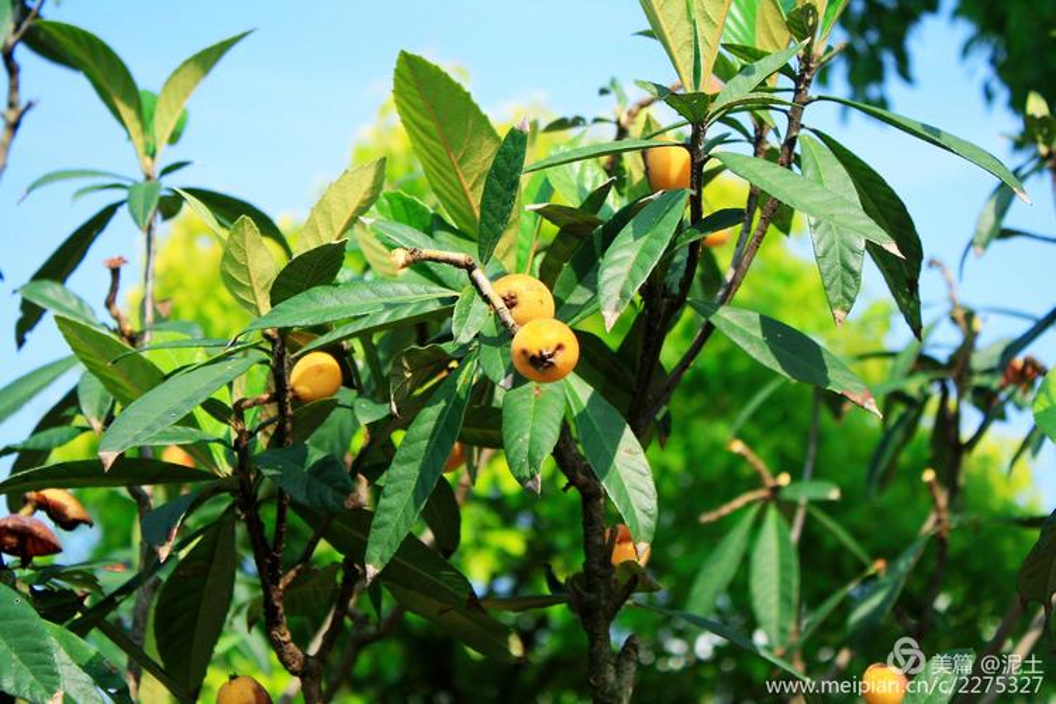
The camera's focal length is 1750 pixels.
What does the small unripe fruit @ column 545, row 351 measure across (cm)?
3.2
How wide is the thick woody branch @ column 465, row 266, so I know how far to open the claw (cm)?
0.8
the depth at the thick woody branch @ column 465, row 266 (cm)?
88.6
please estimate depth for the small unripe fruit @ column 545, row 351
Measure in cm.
88.3
